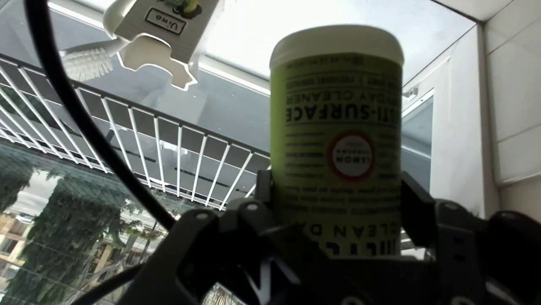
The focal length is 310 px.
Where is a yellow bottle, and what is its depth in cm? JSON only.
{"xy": [336, 127], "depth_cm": 12.9}
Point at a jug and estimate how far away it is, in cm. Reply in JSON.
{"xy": [181, 40], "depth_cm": 47.3}
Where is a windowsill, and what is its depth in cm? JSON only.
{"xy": [423, 38], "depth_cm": 53.0}
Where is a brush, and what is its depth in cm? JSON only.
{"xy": [86, 64], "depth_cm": 41.3}
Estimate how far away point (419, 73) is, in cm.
59.9
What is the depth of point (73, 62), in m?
0.41
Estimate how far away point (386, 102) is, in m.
0.13
